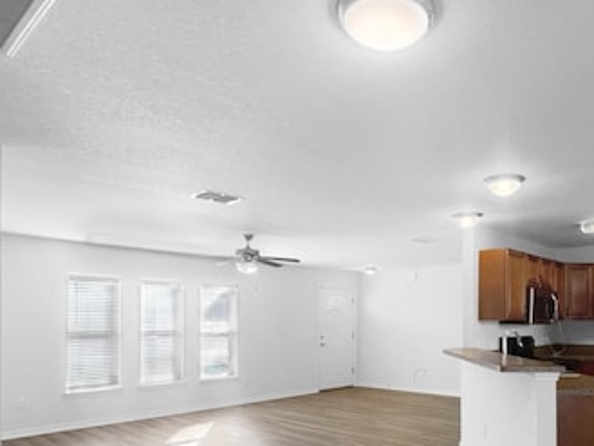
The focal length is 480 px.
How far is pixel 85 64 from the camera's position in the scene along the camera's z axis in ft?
7.84

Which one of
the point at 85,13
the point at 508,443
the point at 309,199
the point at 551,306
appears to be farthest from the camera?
the point at 551,306

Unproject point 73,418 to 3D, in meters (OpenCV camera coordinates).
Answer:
(-2.98, 2.73, 7.10)

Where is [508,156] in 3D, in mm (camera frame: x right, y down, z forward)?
(1404, -443, 3057)

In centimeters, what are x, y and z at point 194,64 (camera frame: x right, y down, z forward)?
(-40, -65, 229)

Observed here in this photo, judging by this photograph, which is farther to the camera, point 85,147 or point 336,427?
point 336,427

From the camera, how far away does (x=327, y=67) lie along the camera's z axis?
2181mm

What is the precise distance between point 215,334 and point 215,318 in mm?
283

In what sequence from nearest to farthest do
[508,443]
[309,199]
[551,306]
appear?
[508,443], [309,199], [551,306]

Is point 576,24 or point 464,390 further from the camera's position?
point 464,390

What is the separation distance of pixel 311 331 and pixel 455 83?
26.7 ft

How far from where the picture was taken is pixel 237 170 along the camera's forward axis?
3756 mm

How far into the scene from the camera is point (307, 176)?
3.80 m

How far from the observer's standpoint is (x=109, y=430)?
22.6 feet

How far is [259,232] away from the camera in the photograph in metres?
6.27

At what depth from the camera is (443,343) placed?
8.89 metres

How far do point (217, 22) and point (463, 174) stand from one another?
7.09 ft

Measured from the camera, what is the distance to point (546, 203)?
4.18 m

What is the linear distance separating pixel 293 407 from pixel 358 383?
9.09 ft

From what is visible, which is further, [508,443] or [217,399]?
[217,399]

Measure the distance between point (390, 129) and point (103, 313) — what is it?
20.3 feet

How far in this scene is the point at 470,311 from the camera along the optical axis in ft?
17.0

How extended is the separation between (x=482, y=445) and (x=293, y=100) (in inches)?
145
